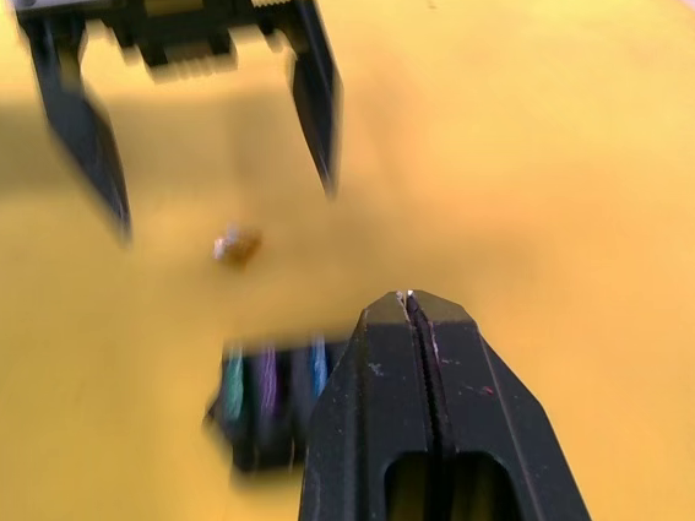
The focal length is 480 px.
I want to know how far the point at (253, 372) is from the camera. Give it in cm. Its depth is about 16.3 cm.
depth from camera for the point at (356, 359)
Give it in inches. Estimated at 2.8 in.
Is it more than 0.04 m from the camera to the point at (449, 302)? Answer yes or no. Yes
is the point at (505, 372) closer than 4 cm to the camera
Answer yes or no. No
